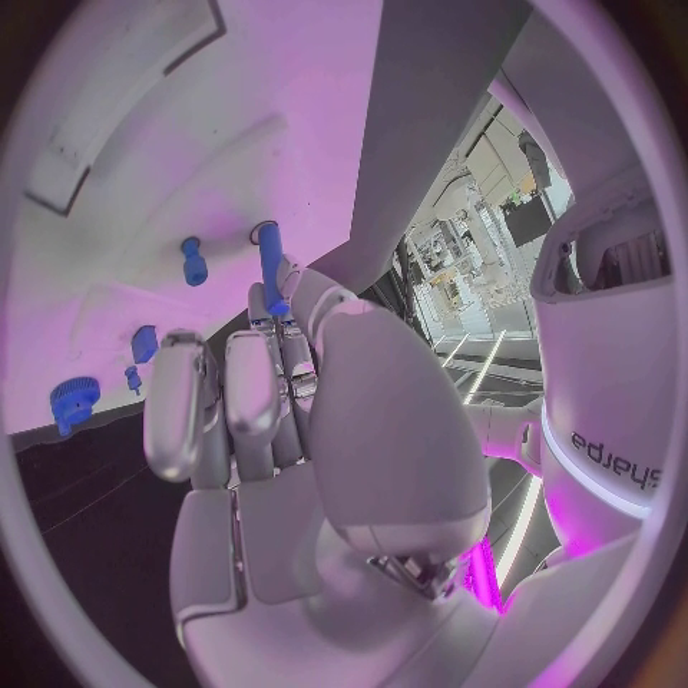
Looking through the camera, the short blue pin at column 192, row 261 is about 0.083 m away.
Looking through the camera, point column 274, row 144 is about 0.075 m away.
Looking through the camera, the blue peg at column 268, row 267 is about 0.120 m away.
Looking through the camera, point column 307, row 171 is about 0.105 m away.
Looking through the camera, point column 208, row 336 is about 0.216 m away.
